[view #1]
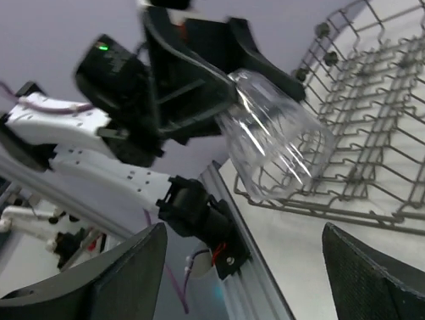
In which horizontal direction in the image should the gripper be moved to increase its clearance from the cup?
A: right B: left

B

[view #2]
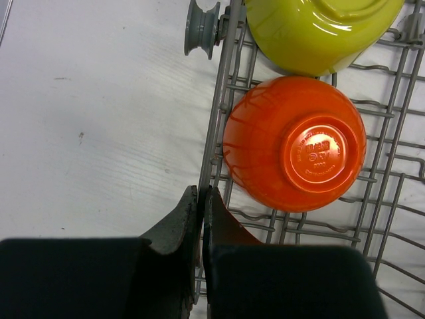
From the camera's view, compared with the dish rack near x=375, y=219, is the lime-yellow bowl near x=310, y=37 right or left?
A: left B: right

A

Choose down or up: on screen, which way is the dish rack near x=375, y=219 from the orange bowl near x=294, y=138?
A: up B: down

B

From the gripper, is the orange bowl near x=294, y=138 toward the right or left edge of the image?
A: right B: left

A

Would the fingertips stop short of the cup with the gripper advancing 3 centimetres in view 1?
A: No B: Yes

B

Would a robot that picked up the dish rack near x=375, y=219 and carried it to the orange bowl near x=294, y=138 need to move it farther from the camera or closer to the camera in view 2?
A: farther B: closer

B

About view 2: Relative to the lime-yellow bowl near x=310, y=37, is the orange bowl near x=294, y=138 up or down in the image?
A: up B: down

B

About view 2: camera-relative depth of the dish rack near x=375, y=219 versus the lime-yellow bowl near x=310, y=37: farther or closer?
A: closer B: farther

B

